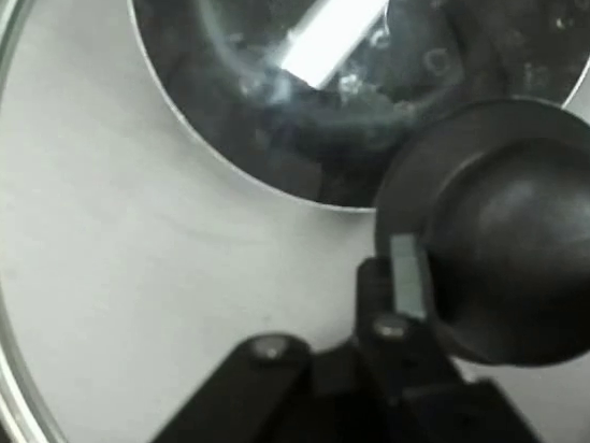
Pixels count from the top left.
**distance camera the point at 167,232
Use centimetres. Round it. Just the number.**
55

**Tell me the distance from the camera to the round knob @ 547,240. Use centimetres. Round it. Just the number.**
15

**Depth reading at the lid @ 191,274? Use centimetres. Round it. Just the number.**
56

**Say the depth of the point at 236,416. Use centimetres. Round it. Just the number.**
11

